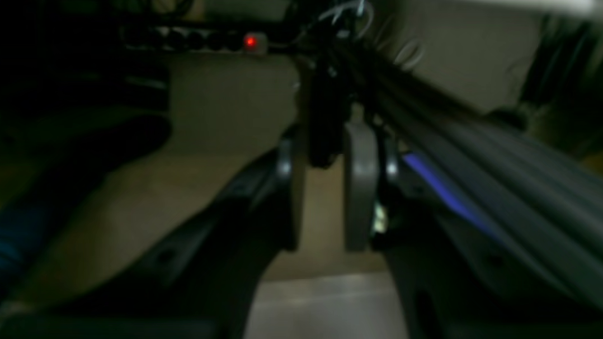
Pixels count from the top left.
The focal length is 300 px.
Q: Between point (413, 188) and point (220, 134), which is further from where the shot was taken?
(A) point (413, 188)
(B) point (220, 134)
A: (B)
Q: Between point (200, 221) and point (500, 30), which is further from where the shot was taken?
(A) point (500, 30)
(B) point (200, 221)
A: (A)
Q: Is point (224, 139) at less than 18 inches from the camera?
(A) No
(B) Yes
A: (A)
Q: What's the z-distance of point (183, 86) from the camera?
(A) 33 inches
(B) 61 inches
A: (A)
Q: Guess how far point (184, 93) is from the lens.
(A) 65 inches
(B) 46 inches
(C) 33 inches
A: (C)
Q: Roughly how far is point (413, 188) from point (500, 30) in the actual scene?
(A) 18 inches
(B) 25 inches
(C) 36 inches
A: (C)
Q: Based on this photo, what's the distance between point (183, 86) and point (224, 139)?
(A) 7 inches
(B) 4 inches
A: (A)
